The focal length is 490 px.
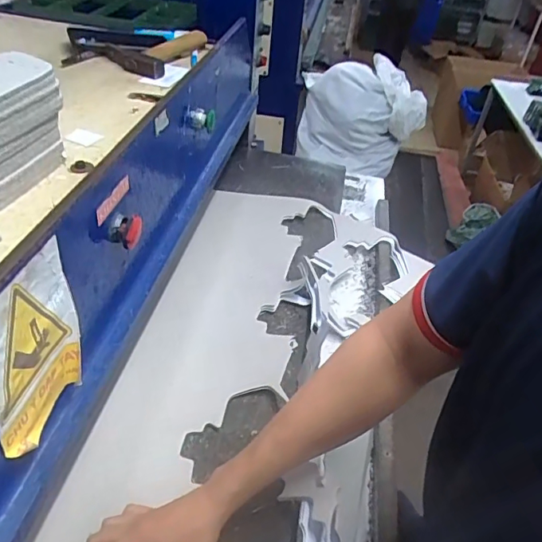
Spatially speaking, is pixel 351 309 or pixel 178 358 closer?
pixel 178 358

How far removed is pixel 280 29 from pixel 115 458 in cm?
151.6

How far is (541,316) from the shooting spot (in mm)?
271

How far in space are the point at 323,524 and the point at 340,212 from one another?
28.67 inches

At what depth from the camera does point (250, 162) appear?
4.008 feet

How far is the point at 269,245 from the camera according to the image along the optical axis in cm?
106.3

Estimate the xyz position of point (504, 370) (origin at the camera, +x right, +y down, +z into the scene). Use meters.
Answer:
(0.141, 0.060, 0.298)

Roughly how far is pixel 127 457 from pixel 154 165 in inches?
14.41

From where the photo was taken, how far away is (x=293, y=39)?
1.775m

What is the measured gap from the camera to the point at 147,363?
2.252ft

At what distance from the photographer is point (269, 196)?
110.3 centimetres

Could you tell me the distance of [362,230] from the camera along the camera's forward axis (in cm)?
105.2

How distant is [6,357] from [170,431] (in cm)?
29.8

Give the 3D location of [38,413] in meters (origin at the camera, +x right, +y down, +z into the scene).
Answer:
(-0.214, 0.131, 0.455)

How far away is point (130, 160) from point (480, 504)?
1.498 ft

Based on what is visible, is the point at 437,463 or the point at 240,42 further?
the point at 240,42

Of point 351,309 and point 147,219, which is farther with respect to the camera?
point 351,309

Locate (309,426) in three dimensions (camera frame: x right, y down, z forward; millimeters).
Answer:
(38, 153, 487)

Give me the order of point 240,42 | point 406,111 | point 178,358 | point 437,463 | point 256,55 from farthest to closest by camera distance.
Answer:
point 406,111
point 256,55
point 240,42
point 178,358
point 437,463

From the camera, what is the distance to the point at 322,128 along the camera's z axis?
5.664 feet

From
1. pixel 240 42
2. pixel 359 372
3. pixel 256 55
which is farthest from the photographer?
pixel 256 55

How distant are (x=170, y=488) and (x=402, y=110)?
1.431 meters

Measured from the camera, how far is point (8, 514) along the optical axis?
1.372 feet
